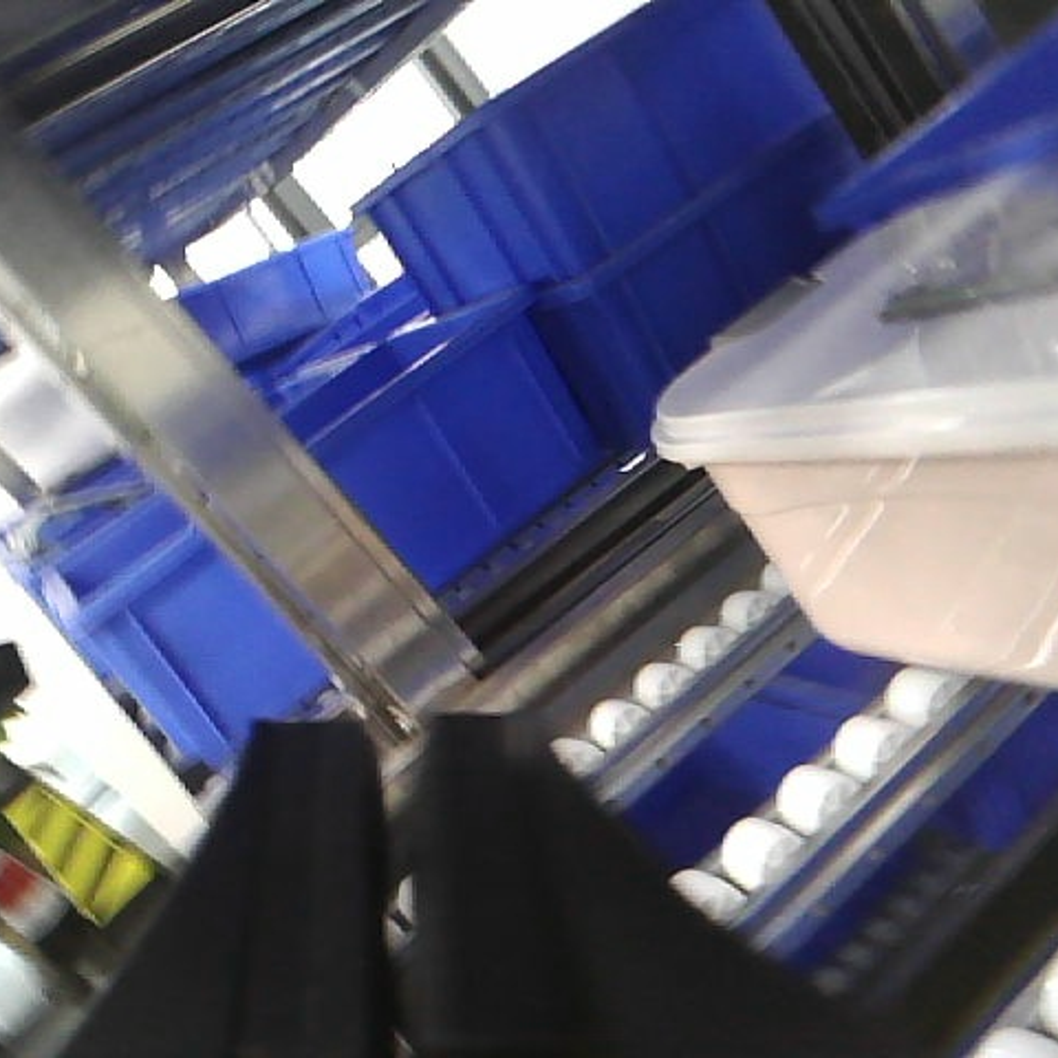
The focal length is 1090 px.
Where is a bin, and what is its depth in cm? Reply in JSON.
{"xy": [929, 508], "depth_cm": 38.3}
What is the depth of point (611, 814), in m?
0.09
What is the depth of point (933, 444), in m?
0.35
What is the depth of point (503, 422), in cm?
86.6
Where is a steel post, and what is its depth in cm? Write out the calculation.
Location: (181, 422)
Edges: (129, 453), (228, 359)
Size in the image = sqrt((228 - 129)^2 + (453 - 359)^2) = 137 px
Real size ≈ 7.6 cm
Depth = focal length * real size / size in the image = 1090 * 7.6 / 137 = 60.5 cm
